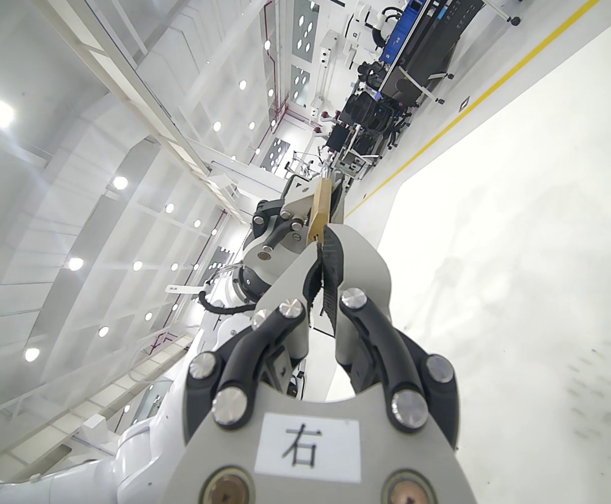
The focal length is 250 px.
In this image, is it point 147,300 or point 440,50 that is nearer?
point 440,50

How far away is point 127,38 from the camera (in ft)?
9.851

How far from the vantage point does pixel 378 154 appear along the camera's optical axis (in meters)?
4.736

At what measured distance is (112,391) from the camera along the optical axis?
5.298 metres

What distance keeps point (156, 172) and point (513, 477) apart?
5631 mm

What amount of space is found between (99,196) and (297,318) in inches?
192.22

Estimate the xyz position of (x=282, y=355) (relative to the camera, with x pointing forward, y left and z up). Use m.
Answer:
(0.084, 0.007, -0.035)

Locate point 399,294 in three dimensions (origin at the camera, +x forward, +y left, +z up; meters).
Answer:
(0.419, -0.165, -0.070)

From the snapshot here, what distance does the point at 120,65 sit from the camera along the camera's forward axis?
8.359 feet

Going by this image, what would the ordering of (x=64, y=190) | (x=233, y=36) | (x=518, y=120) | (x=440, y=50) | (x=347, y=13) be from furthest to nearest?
(x=347, y=13) > (x=233, y=36) > (x=64, y=190) > (x=440, y=50) > (x=518, y=120)

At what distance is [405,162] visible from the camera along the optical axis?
121.39 inches

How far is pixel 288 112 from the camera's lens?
22.033 ft

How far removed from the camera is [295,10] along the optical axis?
537.6cm

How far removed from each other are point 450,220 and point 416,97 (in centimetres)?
398.5

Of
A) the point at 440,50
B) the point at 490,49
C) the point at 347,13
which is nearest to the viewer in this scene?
the point at 490,49

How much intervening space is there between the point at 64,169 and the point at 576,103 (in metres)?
4.594

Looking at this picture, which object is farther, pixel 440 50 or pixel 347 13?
pixel 347 13

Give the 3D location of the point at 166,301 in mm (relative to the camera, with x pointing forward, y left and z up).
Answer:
(6356, 3536, -1247)

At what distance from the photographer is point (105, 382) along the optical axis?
5376 mm

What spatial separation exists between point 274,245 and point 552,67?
193.5cm

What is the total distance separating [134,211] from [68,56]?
2496 mm

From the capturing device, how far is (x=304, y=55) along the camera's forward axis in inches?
240.93

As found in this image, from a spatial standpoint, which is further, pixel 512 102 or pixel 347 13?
pixel 347 13
